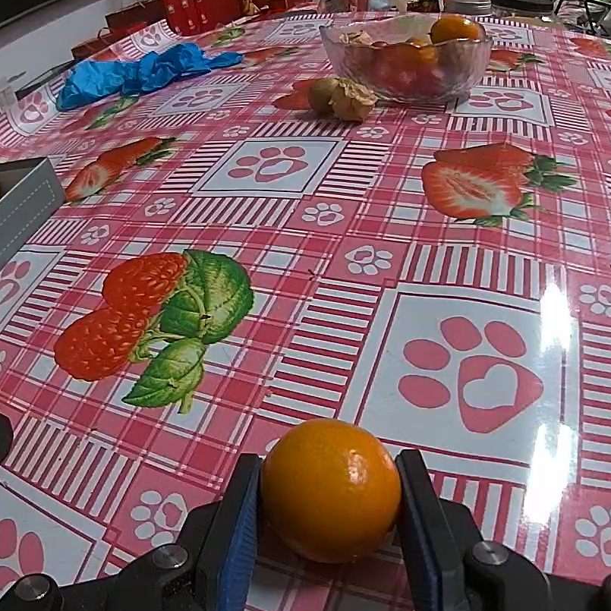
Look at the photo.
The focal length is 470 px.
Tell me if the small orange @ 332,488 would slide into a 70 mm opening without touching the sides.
yes
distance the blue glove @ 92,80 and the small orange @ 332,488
In the real scene, the blue glove @ 92,80 and the small orange @ 332,488 are separated by 570 mm, point to point.
